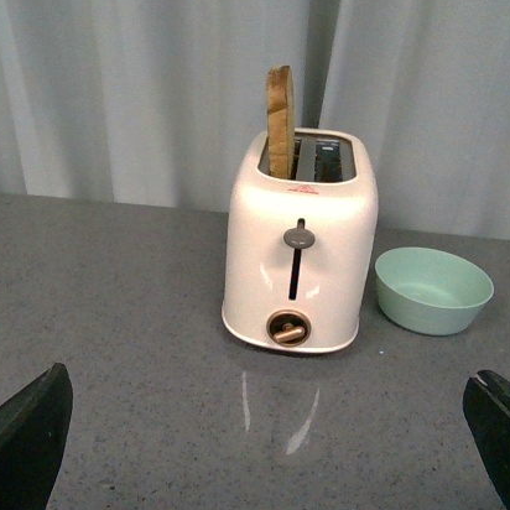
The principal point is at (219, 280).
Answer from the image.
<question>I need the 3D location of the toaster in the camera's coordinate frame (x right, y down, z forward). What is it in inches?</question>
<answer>[2.4, -1.5, 14.8]</answer>
